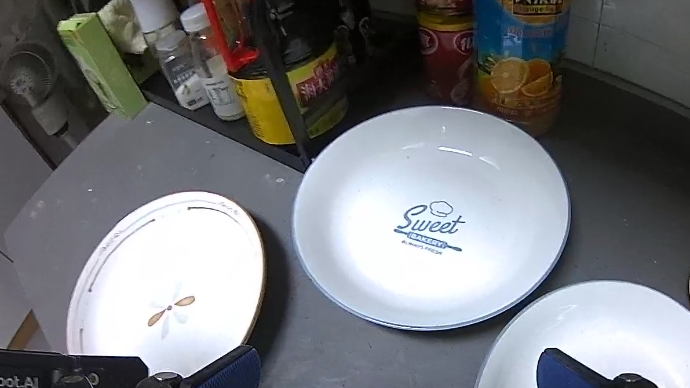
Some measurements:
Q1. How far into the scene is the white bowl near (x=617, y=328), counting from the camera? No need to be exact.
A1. 10 inches

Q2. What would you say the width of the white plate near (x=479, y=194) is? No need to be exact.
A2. 8 inches

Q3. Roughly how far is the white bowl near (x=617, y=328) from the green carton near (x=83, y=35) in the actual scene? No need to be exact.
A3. 24 inches

